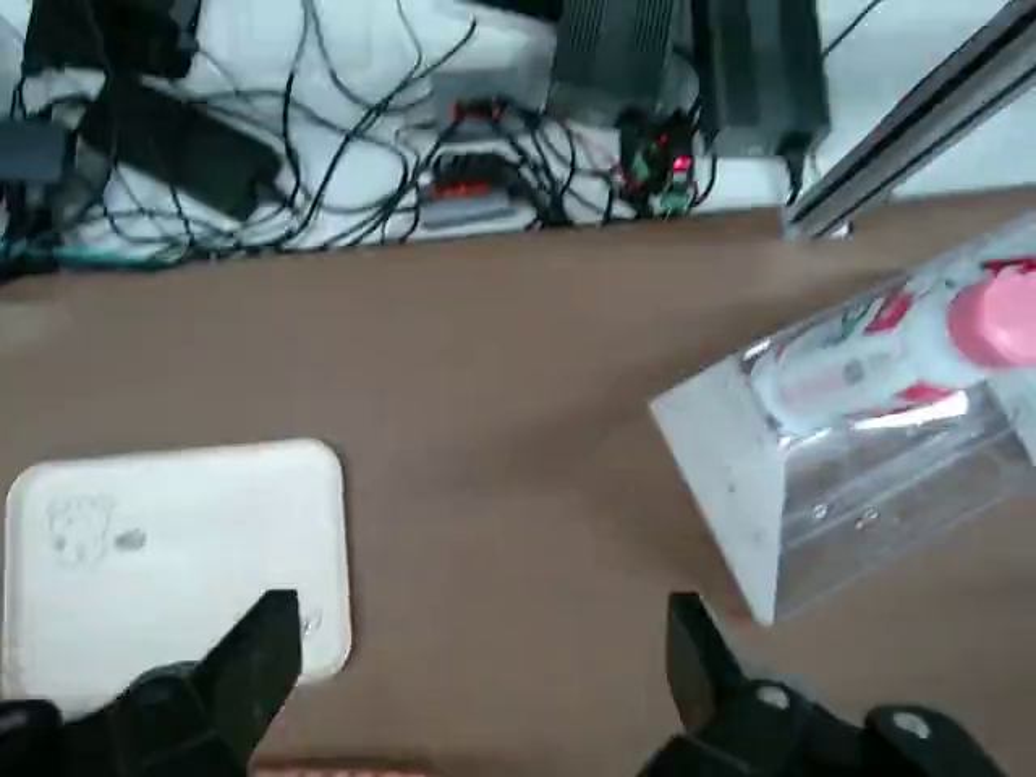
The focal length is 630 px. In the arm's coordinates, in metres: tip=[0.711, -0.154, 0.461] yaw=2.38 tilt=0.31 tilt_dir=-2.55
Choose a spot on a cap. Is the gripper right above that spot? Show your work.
Cap: pixel (994, 311)
Where the gripper would land: (488, 535)
Error right in the picture ≈ 0.208 m
Error up in the picture ≈ 0.103 m
Picture right, in the arm's axes = (cos(yaw), sin(yaw)) = (cos(2.38), sin(2.38)) = (-0.724, 0.690)
Picture up, in the arm's axes = (-sin(yaw), cos(yaw)) = (-0.690, -0.724)
Move = error right × picture right + error up × picture up = 0.208 × (-0.724, 0.690) + 0.103 × (-0.690, -0.724) = (-0.222, 0.069) m
New position = tip + move = (0.711, -0.154) + (-0.222, 0.069) = (0.489, -0.085) m
Distance to move = √((-0.222)² + 0.069²) = 0.232 m
Lined up (within 0.02 m)? 0.232 ≥ 0.02, so no
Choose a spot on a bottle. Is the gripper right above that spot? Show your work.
Bottle: pixel (904, 348)
Where the gripper would land: (488, 535)
Error right in the picture ≈ 0.196 m
Error up in the picture ≈ 0.097 m
Picture right, in the arm's axes = (cos(yaw), sin(yaw)) = (cos(2.38), sin(2.38)) = (-0.724, 0.690)
Picture up, in the arm's axes = (-sin(yaw), cos(yaw)) = (-0.690, -0.724)
Move = error right × picture right + error up × picture up = 0.196 × (-0.724, 0.690) + 0.097 × (-0.690, -0.724) = (-0.209, 0.065) m
New position = tip + move = (0.711, -0.154) + (-0.209, 0.065) = (0.502, -0.089) m
Distance to move = √((-0.209)² + 0.065²) = 0.219 m
Lined up (within 0.02 m)? 0.219 ≥ 0.02, so no
